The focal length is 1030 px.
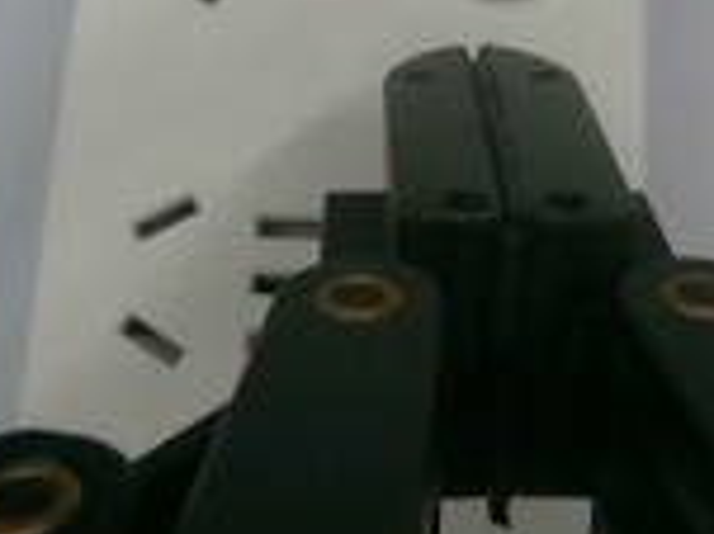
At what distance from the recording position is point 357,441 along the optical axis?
2.49 inches

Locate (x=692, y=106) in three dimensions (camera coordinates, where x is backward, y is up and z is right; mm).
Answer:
(-147, 24, 49)

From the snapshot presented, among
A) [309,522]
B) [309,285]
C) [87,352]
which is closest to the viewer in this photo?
[309,522]

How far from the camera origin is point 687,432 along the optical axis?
0.212 ft

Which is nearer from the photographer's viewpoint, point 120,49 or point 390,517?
point 390,517

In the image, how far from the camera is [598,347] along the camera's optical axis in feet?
0.26

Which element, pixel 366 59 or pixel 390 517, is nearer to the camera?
pixel 390 517

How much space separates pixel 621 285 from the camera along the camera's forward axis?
0.255 feet

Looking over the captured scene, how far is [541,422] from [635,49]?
0.176 feet

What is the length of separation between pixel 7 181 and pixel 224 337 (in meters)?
0.06

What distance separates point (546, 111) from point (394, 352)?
0.03 meters

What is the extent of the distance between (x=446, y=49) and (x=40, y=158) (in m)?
0.07

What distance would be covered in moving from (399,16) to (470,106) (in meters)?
0.03

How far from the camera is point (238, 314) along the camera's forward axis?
11.5 cm

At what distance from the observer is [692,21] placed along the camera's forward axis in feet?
0.49

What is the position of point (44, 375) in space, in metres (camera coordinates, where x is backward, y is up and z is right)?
(-0.119, -0.012, -0.035)

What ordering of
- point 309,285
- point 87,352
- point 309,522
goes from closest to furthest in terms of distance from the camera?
point 309,522, point 309,285, point 87,352

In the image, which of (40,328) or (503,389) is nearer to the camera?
(503,389)

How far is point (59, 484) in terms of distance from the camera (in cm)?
6.4

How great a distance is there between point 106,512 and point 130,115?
70 mm

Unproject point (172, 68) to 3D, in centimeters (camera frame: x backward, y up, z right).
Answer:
(-12.3, 2.4, -2.2)

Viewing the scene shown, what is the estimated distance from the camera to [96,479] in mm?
65

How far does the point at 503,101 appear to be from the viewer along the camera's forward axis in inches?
3.78
